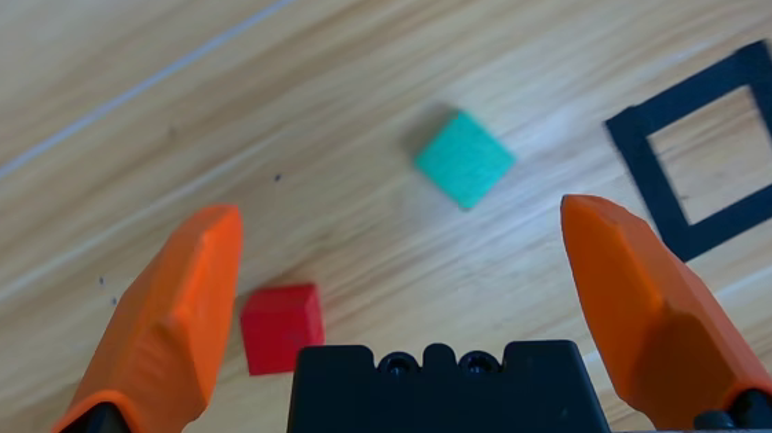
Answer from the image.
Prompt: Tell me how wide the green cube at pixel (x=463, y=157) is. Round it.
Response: approximately 0.04m

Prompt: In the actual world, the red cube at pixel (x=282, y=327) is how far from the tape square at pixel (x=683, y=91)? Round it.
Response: approximately 0.27m

